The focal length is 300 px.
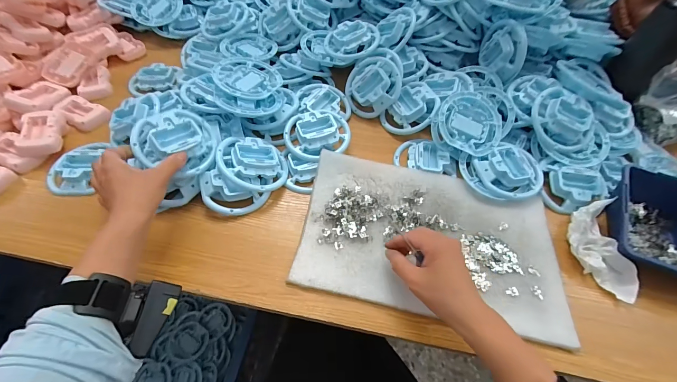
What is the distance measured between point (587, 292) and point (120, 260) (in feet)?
1.74

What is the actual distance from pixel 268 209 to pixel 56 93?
44.0 centimetres

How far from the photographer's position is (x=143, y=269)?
1.186 ft

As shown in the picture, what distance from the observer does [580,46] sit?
1.666 ft

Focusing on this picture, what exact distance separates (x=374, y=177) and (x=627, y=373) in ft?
1.20

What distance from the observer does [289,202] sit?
17.54 inches

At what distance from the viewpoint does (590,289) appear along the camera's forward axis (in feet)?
1.25

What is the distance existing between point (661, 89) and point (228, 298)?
2.390ft

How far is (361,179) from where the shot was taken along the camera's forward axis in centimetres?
45.7

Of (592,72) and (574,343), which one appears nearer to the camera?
(574,343)

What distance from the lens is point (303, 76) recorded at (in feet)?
1.83

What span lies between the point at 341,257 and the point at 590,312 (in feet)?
1.00

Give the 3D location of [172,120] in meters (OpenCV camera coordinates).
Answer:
(-0.223, -0.095, 0.405)

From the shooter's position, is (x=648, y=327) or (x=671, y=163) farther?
(x=671, y=163)

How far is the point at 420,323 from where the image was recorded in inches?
13.63

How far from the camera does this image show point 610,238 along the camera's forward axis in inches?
15.82

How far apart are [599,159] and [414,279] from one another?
368 mm

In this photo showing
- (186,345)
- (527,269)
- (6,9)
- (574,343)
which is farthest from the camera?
(186,345)

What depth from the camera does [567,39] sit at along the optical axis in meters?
0.50

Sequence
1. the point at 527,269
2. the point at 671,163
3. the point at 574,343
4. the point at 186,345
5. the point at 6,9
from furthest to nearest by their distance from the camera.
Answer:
the point at 186,345 > the point at 6,9 > the point at 671,163 > the point at 527,269 > the point at 574,343

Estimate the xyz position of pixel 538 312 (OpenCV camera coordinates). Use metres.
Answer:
(0.236, 0.143, 0.355)

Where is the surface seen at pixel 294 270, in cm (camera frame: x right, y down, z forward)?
(-5.4, 9.8, 37.2)

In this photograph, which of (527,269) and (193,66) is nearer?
(527,269)
